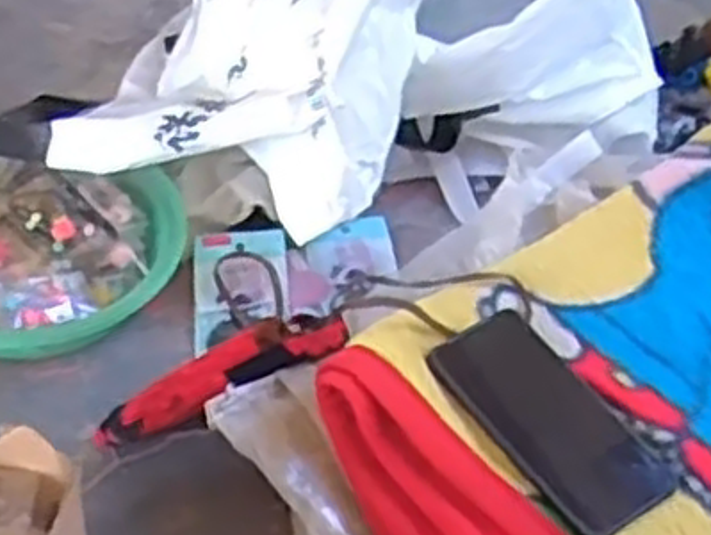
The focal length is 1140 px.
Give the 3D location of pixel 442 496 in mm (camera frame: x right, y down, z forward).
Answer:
(54, 142, 709)

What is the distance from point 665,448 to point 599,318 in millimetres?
118

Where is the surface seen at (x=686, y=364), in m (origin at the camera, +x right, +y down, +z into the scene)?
(0.225, 0.067, 0.804)

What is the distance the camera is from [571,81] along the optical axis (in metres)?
1.054

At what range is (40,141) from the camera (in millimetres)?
919

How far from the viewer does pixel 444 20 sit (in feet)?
3.800

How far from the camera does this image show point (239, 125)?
85.6 centimetres

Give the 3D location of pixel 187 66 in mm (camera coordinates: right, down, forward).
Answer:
(-154, -182, 1056)

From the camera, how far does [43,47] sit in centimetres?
117.5

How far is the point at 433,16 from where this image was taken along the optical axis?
1163 millimetres

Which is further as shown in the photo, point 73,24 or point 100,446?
point 73,24

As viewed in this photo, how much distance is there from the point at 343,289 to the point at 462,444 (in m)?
0.234

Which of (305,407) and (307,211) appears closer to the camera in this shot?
(305,407)

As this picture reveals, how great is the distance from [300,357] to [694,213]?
1.073ft

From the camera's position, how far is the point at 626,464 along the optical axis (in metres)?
0.750

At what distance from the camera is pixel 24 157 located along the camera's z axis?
0.939 m

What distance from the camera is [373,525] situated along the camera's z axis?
0.717m

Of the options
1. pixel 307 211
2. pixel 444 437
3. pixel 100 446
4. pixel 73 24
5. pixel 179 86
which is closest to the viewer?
pixel 444 437

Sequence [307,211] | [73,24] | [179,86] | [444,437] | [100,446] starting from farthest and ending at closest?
[73,24] → [179,86] → [307,211] → [100,446] → [444,437]

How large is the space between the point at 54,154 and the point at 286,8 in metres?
0.218

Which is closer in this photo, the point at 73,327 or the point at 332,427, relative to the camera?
the point at 332,427

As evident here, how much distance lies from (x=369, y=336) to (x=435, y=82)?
0.976ft

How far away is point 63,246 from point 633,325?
0.430m
